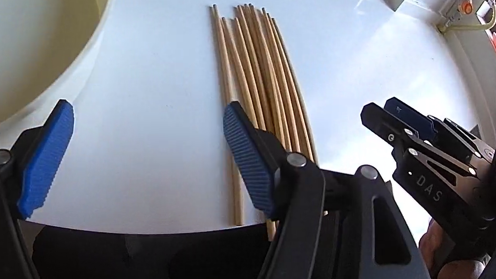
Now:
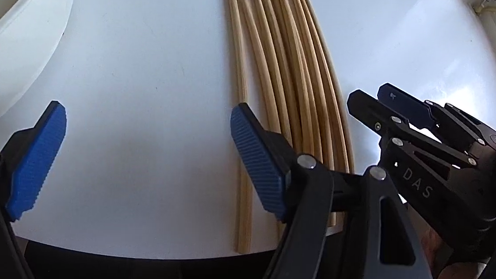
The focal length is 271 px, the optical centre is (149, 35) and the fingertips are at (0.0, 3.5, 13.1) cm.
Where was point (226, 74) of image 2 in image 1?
[217, 98]
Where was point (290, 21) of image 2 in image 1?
[266, 53]
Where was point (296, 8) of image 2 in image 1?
[270, 42]
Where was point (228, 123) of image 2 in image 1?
[219, 136]
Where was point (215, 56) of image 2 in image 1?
[207, 83]
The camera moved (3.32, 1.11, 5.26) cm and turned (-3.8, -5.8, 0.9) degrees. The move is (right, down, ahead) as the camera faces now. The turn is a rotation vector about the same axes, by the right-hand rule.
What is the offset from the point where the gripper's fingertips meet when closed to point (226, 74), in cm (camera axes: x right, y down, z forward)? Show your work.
In image 1: (217, 98)
Lens distortion: small
Without the rotation = (217, 98) rotated by (3.8, 5.8, -0.9) degrees = (247, 80)
Shift in x = 247 − 226 = 21 px
Pixels from centre = 247 − 149 = 98 px
Depth = (focal length × move right − pixels from centre × move ahead) ÷ shift = (271 × 3.32 − 98 × 5.26) ÷ 21 = (899.72 − 515.48) ÷ 21 = 384.24 ÷ 21 = 18.3 cm
Right of the camera ≈ 5.4 cm
Down from the camera ≈ 2.7 cm
From the fingertips = (right, down, depth) − fingertips = (5.4, 2.7, 18.3) − (0.0, 3.5, 13.1) = (5.4, -0.8, 5.2) cm
Would closing now pinch that exact spot? no
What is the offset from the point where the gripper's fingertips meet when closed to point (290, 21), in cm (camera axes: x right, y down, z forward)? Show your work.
In image 1: (266, 53)
Lens distortion: too large to triangulate
Depth ≈ 20.1 cm
Right of the camera ≈ 11.6 cm
Down from the camera ≈ -1.2 cm
From the fingertips = (right, down, depth) − fingertips = (11.6, -1.2, 20.1) − (0.0, 3.5, 13.1) = (11.6, -4.7, 7.0) cm
Would closing now pinch that exact spot? no
